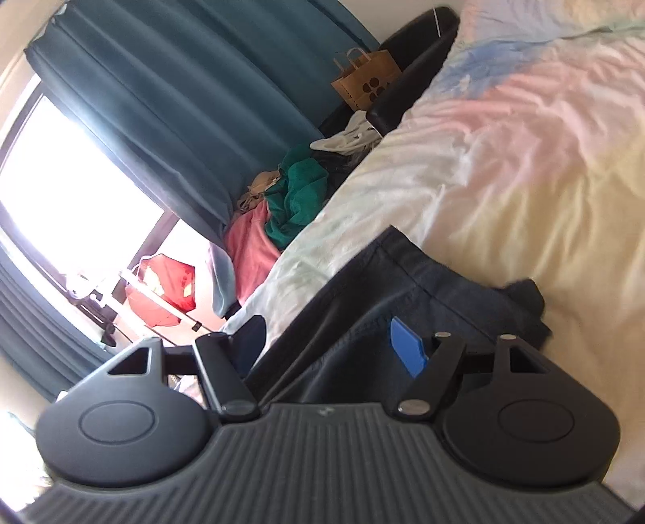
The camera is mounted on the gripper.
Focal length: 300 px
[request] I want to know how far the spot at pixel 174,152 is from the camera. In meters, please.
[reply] about 1.175 m
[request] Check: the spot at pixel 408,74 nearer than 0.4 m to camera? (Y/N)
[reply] N
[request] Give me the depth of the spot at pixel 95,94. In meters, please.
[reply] about 0.982 m
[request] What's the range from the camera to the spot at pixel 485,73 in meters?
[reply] about 0.415 m
